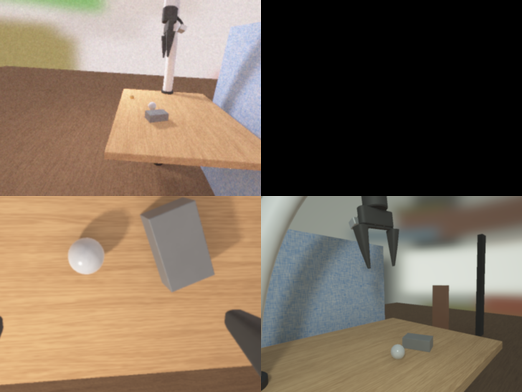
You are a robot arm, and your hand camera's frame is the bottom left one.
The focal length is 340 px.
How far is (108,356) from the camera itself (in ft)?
1.55

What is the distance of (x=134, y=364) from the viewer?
0.49 m

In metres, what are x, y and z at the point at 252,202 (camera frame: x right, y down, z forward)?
(0.155, -0.117, 0.440)

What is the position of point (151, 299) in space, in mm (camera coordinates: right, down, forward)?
(28, 7, 456)

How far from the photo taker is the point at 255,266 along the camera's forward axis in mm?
475

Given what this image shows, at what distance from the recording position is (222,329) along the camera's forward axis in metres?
0.50

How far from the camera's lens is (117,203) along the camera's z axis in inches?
15.64

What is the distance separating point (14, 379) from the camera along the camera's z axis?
1.478 feet

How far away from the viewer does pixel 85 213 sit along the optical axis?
1.286 feet

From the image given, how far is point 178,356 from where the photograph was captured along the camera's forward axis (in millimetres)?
500

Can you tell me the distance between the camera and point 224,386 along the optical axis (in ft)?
4.61

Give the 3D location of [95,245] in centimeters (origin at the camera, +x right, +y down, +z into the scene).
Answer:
(-4.0, -5.5, 37.5)
